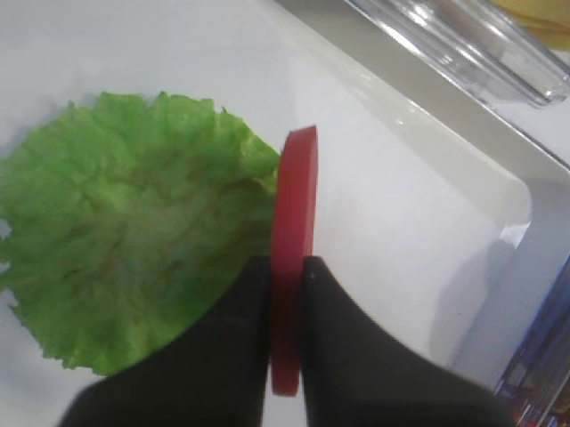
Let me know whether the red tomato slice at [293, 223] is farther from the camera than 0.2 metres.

Nope

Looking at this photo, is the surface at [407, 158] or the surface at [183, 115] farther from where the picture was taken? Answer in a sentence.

Seen from the camera, of the surface at [407, 158] and the surface at [183, 115] the further one is the surface at [407, 158].

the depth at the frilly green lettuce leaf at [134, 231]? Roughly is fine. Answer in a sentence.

The frilly green lettuce leaf at [134, 231] lies at roughly 0.17 metres from the camera.

